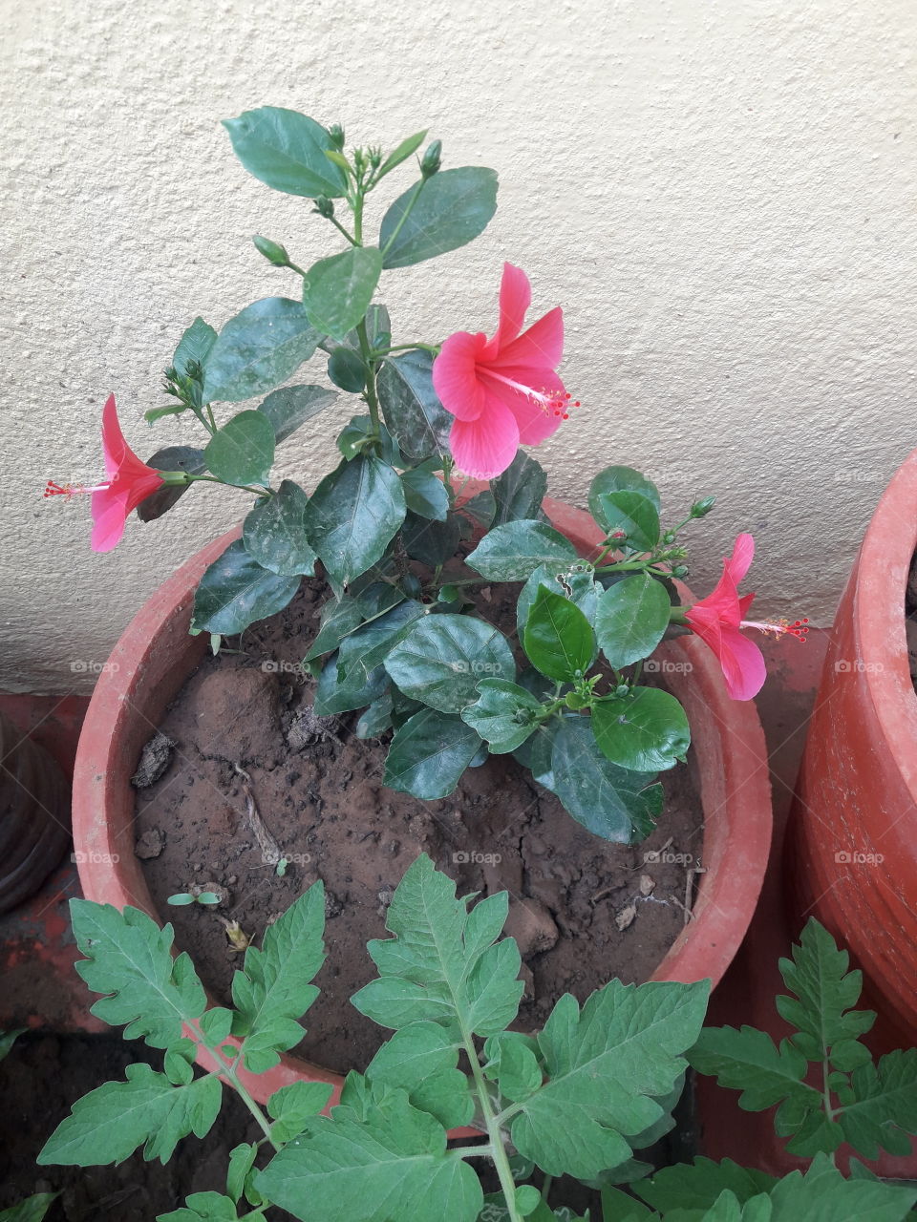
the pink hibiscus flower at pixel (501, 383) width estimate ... 3.1 inches
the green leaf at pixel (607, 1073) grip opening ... 2.1 inches
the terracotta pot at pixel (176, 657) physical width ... 12.8 inches
